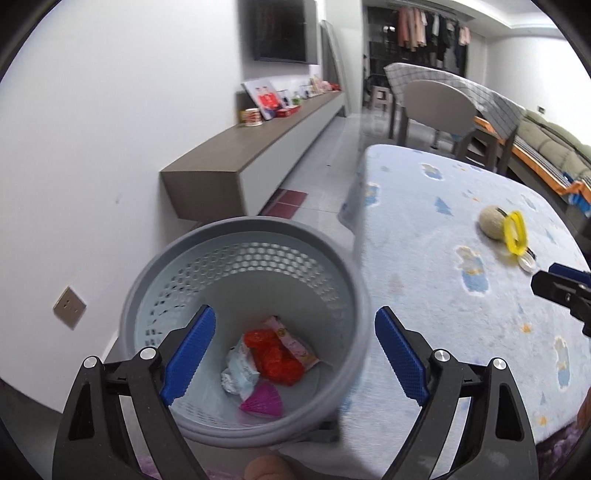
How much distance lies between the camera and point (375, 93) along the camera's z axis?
10.088 ft

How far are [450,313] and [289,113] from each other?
1176mm

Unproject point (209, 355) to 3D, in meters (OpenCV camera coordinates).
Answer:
(-0.154, 0.193, 0.351)

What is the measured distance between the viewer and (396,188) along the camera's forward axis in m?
0.375

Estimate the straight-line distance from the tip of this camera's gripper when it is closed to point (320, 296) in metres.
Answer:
0.178

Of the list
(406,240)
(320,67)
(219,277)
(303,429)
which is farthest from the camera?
(320,67)

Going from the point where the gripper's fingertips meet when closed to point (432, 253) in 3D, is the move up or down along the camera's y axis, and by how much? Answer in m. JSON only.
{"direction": "up", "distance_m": 0.027}

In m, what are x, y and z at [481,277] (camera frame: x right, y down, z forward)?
(0.245, 0.040, 0.224)

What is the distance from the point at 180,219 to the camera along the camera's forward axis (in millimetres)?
789

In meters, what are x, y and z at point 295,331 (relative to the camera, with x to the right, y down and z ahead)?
(0.000, 0.154, 0.398)

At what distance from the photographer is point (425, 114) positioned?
790mm

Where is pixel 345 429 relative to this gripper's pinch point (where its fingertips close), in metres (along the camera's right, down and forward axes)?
(0.038, 0.107, 0.000)

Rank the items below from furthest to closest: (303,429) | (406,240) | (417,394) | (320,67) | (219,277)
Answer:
(320,67) > (219,277) > (406,240) > (303,429) > (417,394)

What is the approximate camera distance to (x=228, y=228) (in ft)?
0.964

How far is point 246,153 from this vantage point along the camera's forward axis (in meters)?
0.662

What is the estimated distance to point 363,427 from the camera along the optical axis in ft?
0.427

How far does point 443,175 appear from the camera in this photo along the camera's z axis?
16.93 inches

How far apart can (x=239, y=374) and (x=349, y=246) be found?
0.697 meters

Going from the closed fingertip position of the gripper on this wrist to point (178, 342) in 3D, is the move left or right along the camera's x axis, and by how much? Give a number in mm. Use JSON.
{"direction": "left", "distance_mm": 48}

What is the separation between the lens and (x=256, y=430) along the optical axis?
0.118 metres

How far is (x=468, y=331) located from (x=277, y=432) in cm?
20.8

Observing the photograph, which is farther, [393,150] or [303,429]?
[393,150]

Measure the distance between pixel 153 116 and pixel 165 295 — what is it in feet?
2.076

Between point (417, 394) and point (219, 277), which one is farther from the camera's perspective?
point (219, 277)

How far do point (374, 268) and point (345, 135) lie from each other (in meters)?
2.165

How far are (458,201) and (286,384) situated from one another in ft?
1.550
